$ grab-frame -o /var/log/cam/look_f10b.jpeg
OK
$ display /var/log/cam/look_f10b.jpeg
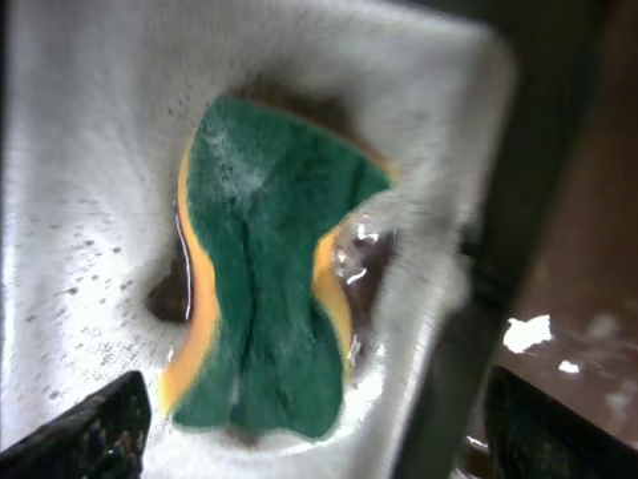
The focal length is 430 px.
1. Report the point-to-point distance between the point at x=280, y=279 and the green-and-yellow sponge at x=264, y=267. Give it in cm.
0.7 cm.
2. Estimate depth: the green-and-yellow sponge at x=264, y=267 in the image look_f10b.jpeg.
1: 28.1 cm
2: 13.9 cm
2
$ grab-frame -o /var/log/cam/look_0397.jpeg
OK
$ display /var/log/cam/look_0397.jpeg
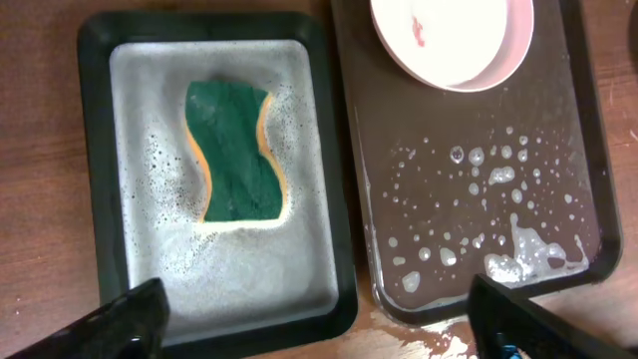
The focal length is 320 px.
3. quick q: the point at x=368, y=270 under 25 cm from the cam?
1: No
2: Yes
1
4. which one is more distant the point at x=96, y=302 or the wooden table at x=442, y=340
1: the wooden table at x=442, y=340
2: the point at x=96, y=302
1
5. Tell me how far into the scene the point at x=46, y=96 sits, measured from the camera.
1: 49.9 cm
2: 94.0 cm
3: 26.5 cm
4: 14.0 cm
3
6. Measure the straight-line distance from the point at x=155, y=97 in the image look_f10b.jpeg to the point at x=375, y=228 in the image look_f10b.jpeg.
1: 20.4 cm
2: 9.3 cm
2
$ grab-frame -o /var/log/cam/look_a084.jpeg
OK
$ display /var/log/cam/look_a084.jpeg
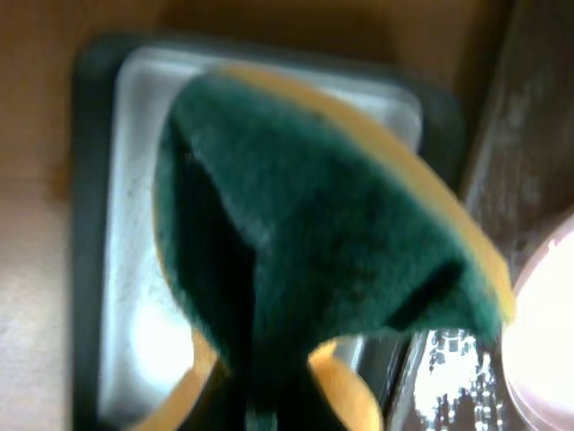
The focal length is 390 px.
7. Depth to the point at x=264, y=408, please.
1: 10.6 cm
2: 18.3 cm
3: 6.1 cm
3
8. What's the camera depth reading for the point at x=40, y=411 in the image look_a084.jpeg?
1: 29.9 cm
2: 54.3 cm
1
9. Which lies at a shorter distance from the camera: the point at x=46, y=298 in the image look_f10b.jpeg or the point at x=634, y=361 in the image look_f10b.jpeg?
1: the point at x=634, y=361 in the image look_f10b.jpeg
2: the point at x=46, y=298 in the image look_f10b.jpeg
2
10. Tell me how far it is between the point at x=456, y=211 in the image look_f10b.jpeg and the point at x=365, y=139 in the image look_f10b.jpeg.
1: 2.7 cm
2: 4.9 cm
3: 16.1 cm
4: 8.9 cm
2
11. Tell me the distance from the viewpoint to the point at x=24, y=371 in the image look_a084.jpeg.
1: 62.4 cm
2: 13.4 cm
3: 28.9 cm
3
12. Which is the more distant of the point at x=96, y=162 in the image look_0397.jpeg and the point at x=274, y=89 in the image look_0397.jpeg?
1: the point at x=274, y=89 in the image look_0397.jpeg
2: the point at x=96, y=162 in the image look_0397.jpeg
1
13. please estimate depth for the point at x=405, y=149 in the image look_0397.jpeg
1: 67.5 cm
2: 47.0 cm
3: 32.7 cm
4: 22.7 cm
3
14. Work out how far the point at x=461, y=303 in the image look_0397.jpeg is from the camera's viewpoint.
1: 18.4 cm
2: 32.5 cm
2
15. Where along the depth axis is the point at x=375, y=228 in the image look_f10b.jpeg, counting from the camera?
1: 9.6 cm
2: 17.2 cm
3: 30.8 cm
2
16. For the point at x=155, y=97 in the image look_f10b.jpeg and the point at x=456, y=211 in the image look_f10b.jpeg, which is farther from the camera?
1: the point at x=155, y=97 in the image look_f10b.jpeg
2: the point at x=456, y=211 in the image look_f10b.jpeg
2
